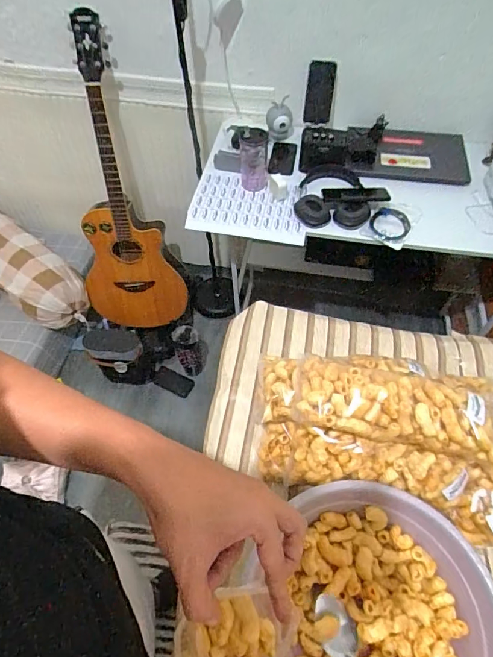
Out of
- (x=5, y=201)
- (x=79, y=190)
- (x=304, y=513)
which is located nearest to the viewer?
(x=304, y=513)

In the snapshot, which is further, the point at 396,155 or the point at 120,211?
the point at 120,211

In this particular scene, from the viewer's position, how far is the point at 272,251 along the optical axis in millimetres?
1590

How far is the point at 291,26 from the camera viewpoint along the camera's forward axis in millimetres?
1149

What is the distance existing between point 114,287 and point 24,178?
0.607 meters

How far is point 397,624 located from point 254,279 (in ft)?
4.432

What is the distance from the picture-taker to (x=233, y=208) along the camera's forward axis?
107.1cm

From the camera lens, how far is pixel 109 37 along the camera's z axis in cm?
115.3

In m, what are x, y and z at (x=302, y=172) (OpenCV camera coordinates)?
(0.153, -0.423, 1.126)

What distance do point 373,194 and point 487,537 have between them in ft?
2.598

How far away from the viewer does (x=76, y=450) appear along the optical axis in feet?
1.073

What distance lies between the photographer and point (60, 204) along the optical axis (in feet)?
5.667

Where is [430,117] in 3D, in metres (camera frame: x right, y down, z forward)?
(0.536, -0.613, 1.207)

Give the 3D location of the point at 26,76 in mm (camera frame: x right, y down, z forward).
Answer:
(-689, -789, 1298)

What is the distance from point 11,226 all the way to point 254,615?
1.679 metres

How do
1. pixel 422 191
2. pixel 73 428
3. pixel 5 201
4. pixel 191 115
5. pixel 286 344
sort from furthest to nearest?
pixel 5 201, pixel 191 115, pixel 422 191, pixel 286 344, pixel 73 428

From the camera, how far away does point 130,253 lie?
1.461m

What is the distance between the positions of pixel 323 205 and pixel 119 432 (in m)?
0.867

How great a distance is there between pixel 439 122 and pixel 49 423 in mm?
1326

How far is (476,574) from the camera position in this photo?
50.4 cm

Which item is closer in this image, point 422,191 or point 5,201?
point 422,191

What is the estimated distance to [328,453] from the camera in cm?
57.0

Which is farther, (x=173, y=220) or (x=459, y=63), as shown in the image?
(x=173, y=220)
